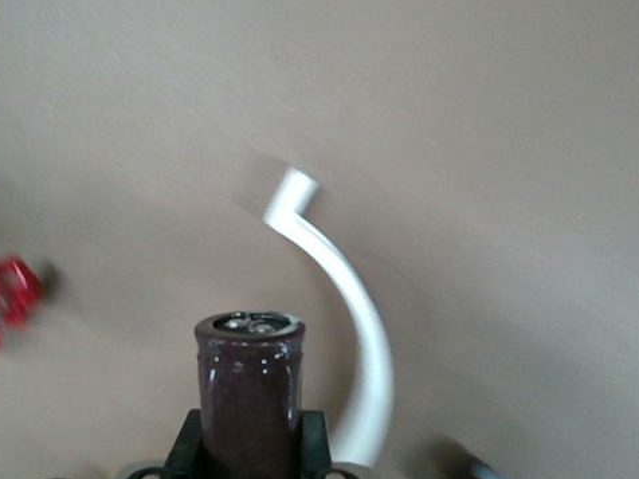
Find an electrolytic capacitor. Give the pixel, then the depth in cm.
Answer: (250, 450), 12.9 centimetres
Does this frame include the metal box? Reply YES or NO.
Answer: NO
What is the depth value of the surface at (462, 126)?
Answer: 23.4 centimetres
